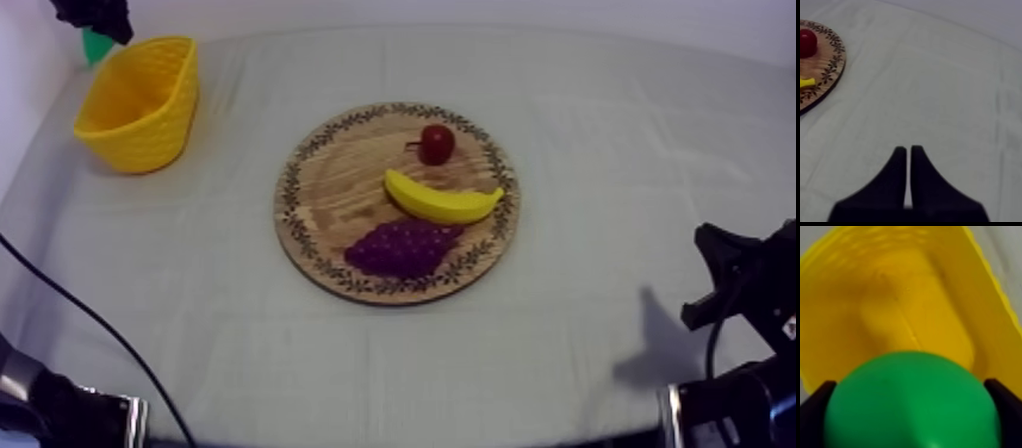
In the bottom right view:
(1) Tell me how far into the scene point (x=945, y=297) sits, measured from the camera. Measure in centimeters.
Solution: about 34.6 cm
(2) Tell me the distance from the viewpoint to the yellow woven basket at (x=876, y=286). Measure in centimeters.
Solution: about 35.4 cm
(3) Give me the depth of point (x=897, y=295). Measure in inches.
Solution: about 13.9 in
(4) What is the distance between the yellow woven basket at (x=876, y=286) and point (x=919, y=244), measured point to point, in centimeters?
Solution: about 7.1 cm
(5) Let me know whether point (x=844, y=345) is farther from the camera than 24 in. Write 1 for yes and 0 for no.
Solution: 0
